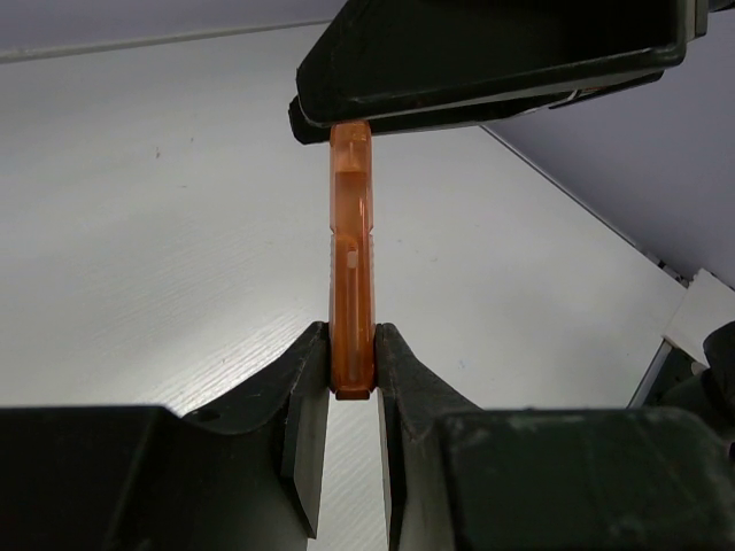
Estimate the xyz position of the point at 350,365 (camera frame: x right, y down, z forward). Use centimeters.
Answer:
(-0.5, 2.2, 12.1)

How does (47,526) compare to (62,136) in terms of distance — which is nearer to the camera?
(47,526)

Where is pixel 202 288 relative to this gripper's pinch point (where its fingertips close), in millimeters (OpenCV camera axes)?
(-137, -11, 232)

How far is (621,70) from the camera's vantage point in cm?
9.8

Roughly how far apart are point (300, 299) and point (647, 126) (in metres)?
0.527

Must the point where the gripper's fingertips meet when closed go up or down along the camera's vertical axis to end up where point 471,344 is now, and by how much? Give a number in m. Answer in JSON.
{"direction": "down", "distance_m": 0.044}

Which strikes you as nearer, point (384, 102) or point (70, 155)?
point (384, 102)

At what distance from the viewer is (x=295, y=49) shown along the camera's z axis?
0.669 m

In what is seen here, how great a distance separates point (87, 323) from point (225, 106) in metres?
0.320

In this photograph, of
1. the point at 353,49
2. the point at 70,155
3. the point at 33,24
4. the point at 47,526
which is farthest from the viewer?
the point at 33,24

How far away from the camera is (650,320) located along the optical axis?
1.754 feet

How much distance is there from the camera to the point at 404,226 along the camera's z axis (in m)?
0.506

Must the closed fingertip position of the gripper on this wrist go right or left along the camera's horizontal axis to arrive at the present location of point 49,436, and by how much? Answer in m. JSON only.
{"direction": "left", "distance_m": 0.018}

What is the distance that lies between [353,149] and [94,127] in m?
0.443

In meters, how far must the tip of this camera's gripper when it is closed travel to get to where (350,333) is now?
0.027

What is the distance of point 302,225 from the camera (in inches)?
18.12

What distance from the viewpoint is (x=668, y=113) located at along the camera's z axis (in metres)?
0.576

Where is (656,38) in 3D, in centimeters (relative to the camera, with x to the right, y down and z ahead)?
(6.1, -5.2, 9.5)

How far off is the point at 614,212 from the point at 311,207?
475 mm

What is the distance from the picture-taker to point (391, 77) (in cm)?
10.0

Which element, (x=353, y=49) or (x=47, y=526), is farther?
(x=353, y=49)

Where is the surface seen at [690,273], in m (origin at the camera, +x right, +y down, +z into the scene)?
(0.461, -0.012, 0.640)

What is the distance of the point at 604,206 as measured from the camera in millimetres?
680

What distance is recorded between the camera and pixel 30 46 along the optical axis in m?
0.508

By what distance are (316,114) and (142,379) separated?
287 millimetres

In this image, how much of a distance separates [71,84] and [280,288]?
336mm

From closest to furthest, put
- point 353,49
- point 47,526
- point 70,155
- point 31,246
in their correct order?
point 47,526 → point 353,49 → point 31,246 → point 70,155
